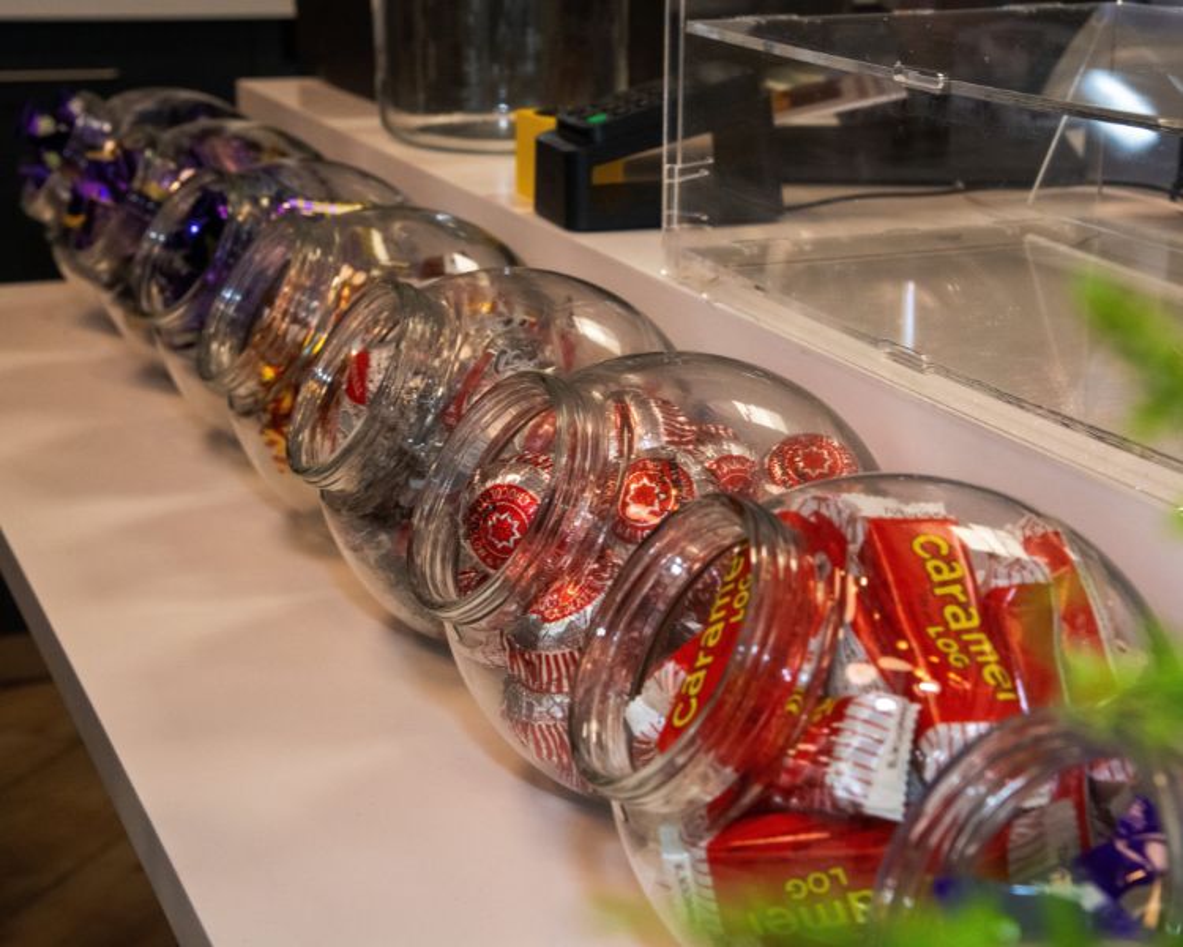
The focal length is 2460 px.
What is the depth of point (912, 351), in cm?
116.5
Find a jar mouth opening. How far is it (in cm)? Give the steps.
Pixel: (713, 627)
Edges: (625, 801), (776, 523)
Span in the image = √((776 - 625)² + (801 - 523)²) = 316 px
Actual span ≈ 11.5 cm
Distance = focal length · actual span / span in the image = 2460 · 11.5 / 316 = 89.5 cm
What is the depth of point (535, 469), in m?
1.039
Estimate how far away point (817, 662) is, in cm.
85.0
